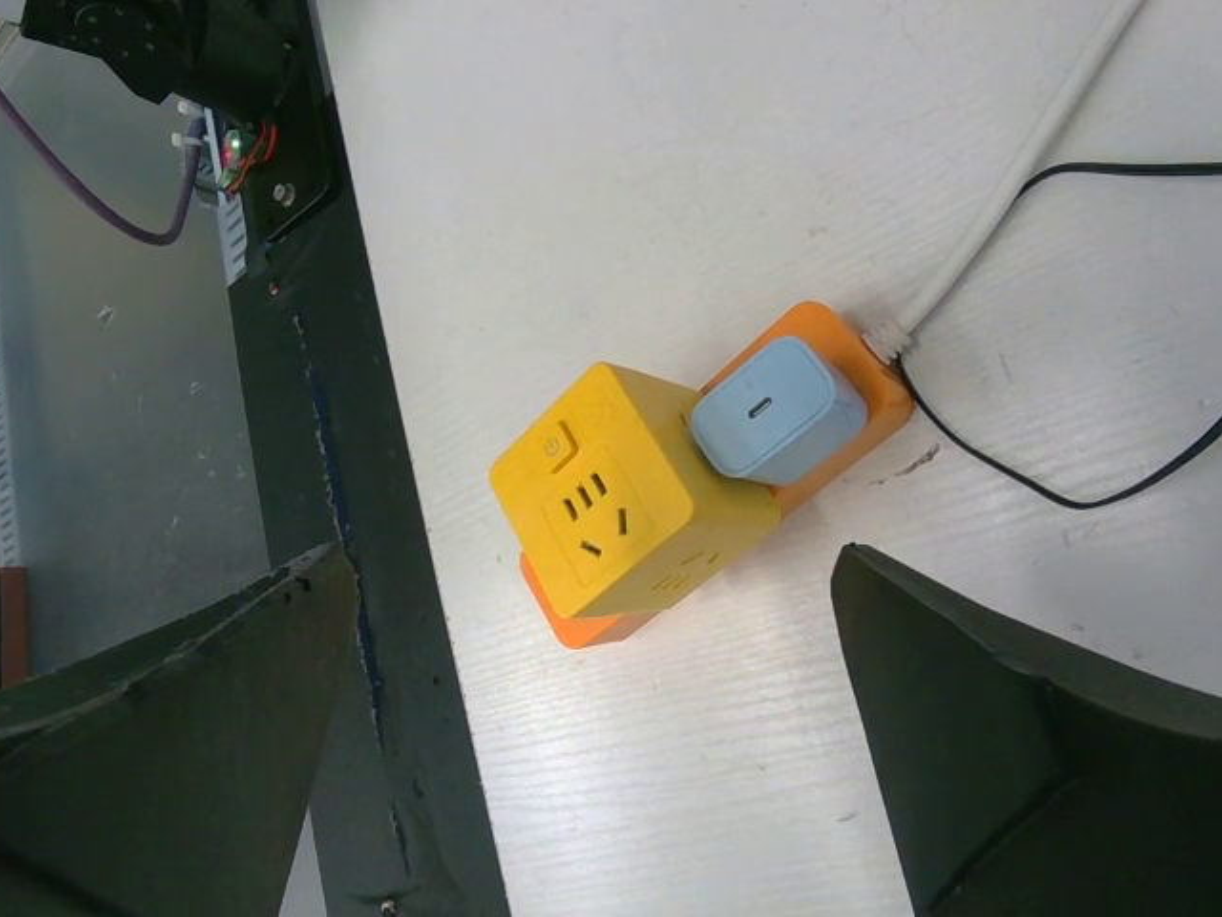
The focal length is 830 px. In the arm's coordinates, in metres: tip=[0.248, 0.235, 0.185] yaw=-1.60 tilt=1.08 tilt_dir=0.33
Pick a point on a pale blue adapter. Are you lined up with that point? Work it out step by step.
Pale blue adapter: pixel (778, 415)
Where the gripper would land if lowered straight down: (864, 553)
Gap right in the image ≈ -0.002 m
Gap up in the image ≈ 0.040 m
Image right, in the arm's axes = (cos(yaw), sin(yaw)) = (cos(-1.60), sin(-1.60)) = (-0.029, -1.000)
Image up, in the arm's axes = (-sin(yaw), cos(yaw)) = (1.000, -0.029)
Move = gap right * image right + gap up * image up = -0.002 * (-0.029, -1.000) + 0.040 * (1.000, -0.029) = (0.040, 0.001) m
Goal = tip + move = (0.248, 0.235) + (0.040, 0.001) = (0.288, 0.236) m
Length of the move = sqrt(0.040^2 + 0.001^2) = 0.040 m
Lined up (within 0.02 m)? 0.040 >= 0.02, so no
